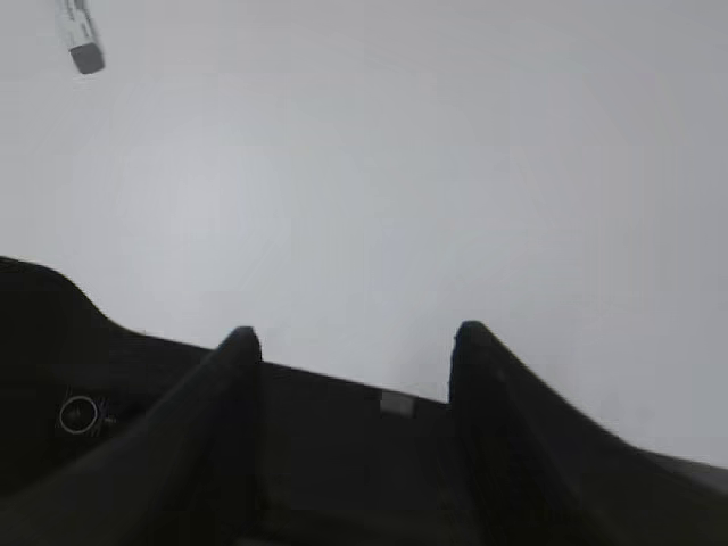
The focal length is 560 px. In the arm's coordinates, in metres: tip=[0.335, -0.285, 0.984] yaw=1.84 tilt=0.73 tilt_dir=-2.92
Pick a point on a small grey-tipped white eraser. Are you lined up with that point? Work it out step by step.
Small grey-tipped white eraser: at (80, 34)
Going straight down, the gripper lands at: (338, 405)
Gap right in the image ≈ -0.151 m
Gap up in the image ≈ 0.206 m
Image right, in the arm's axes = (cos(yaw), sin(yaw)) = (cos(1.84), sin(1.84)) = (-0.266, 0.964)
Image up, in the arm's axes = (-sin(yaw), cos(yaw)) = (-0.964, -0.266)
Move = gap right * image right + gap up * image up = -0.151 * (-0.266, 0.964) + 0.206 * (-0.964, -0.266) = (-0.158, -0.200) m
Goal = tip + move = (0.335, -0.285) + (-0.158, -0.200) = (0.177, -0.485) m
Length of the move = sqrt((-0.158)^2 + (-0.200)^2) = 0.255 m
Lined up (within 0.02 m)? 0.255 >= 0.02, so no
